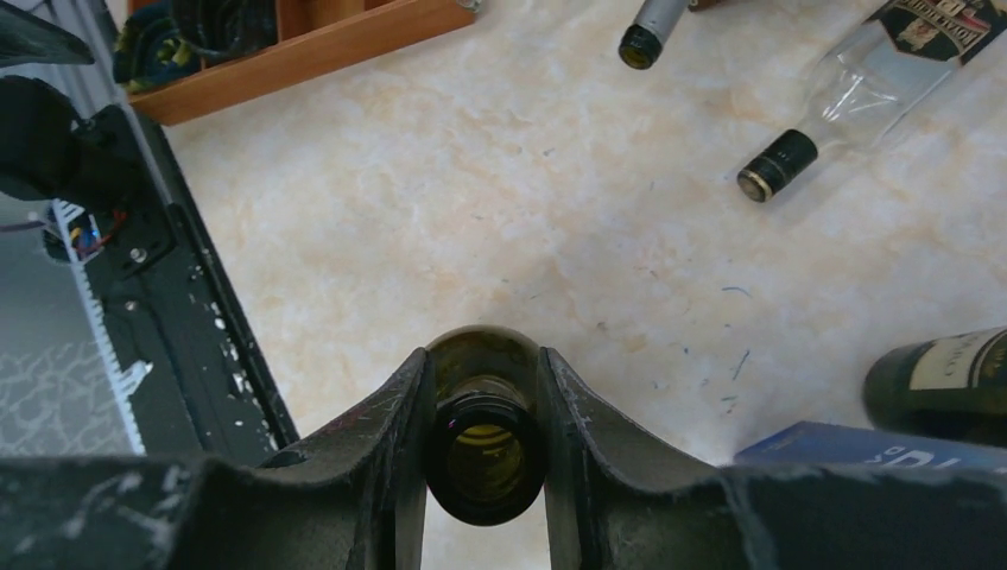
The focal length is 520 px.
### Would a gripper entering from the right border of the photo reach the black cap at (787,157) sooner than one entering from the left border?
yes

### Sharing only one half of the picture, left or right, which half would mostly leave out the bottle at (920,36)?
left

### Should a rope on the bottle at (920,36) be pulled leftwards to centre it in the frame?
yes

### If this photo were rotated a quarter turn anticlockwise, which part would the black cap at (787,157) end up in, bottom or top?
top

